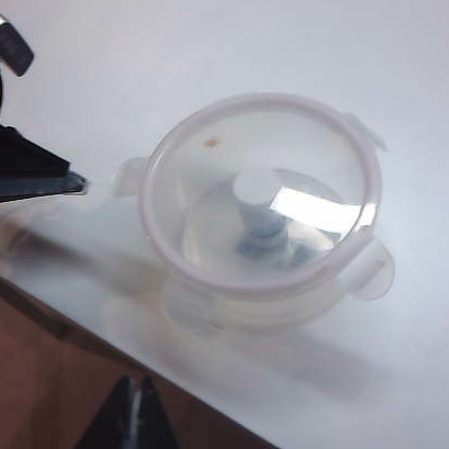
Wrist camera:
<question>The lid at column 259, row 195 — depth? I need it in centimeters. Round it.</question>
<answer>34</answer>
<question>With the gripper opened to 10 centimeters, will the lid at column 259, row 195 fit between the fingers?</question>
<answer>No.</answer>
